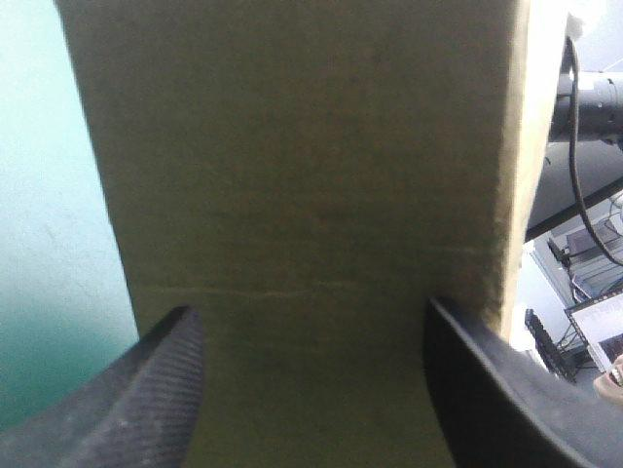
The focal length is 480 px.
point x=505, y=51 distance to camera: 0.100 m.
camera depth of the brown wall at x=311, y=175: 0.115 m.
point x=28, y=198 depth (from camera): 0.379 m.
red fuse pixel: Can't see any red fuse.
